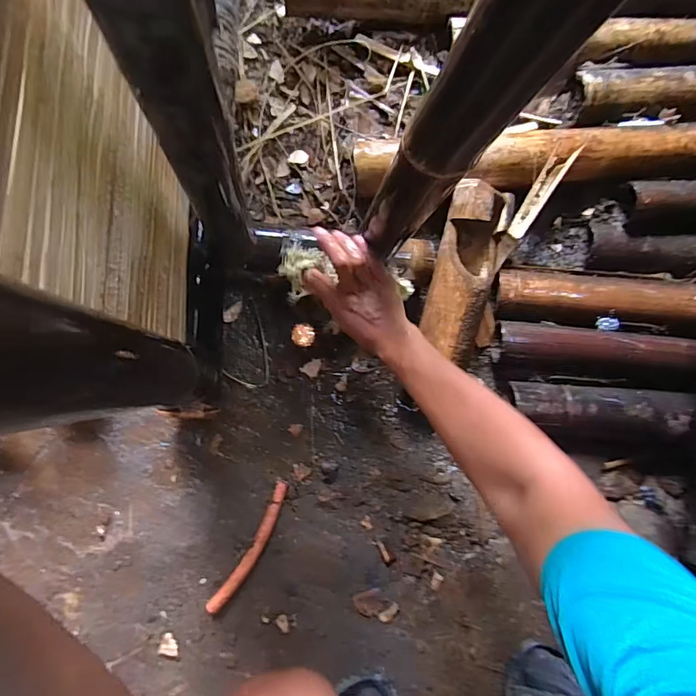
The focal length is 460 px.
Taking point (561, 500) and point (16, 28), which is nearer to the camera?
point (16, 28)

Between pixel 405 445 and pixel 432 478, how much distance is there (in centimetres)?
6.0

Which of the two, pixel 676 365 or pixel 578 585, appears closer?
pixel 578 585

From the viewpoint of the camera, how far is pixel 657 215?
0.673m

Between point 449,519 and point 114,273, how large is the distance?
1.763 ft

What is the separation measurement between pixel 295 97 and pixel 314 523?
648 millimetres

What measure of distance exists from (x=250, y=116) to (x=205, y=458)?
52.7cm

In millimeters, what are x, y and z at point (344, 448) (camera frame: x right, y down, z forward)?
(-5, 146, 671)

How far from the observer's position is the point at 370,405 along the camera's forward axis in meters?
0.688

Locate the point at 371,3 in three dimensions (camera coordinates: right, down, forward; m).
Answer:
(0.034, -0.495, 0.663)

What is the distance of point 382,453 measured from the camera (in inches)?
26.62

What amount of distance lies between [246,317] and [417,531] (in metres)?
0.396

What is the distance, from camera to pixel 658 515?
0.682 meters

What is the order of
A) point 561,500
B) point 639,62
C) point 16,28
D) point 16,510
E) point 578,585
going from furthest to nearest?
point 639,62, point 16,510, point 561,500, point 578,585, point 16,28

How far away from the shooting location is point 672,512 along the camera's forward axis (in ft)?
2.224

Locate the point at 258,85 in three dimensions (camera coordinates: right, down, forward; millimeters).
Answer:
(-141, -413, 725)

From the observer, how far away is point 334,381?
683 mm

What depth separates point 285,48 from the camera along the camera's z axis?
74.0 cm

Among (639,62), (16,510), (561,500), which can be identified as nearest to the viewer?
(561,500)

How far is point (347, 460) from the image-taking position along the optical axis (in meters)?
0.669

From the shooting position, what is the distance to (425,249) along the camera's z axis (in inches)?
25.30

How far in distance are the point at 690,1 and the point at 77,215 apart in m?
0.864
